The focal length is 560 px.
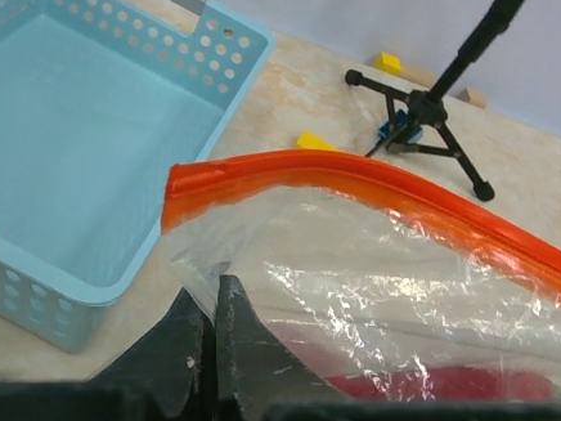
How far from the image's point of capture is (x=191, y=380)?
0.256 feet

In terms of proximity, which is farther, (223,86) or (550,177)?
(550,177)

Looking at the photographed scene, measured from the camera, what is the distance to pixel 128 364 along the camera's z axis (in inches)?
3.24

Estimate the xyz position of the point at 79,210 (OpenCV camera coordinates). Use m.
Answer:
(-0.136, 0.000, 0.363)

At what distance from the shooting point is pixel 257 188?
0.125 meters

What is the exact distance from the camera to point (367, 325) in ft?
0.480

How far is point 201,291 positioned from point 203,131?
358 mm

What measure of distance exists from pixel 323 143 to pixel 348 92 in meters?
0.132

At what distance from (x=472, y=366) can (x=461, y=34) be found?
0.623 metres

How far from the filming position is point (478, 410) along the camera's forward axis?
0.035 m

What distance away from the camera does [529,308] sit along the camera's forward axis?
15.6cm

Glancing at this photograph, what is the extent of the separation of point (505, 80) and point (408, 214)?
26.73 inches

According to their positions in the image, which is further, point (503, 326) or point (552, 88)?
point (552, 88)

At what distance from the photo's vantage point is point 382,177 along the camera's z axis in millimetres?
132

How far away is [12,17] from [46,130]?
0.116 m

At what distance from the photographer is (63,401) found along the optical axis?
0.105 feet

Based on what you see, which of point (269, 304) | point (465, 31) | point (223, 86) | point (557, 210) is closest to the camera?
point (269, 304)

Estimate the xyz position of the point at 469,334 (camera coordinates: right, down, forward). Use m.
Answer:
(0.049, 0.033, 0.153)

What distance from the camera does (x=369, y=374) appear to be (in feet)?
0.476

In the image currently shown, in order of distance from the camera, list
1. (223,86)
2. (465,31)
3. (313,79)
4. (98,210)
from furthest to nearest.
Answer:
(465,31) > (313,79) > (223,86) > (98,210)

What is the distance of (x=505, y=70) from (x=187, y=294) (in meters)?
0.710

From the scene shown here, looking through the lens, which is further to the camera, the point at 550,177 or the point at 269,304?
the point at 550,177

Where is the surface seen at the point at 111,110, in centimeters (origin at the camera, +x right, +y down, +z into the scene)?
(-13.7, -8.1, 43.7)
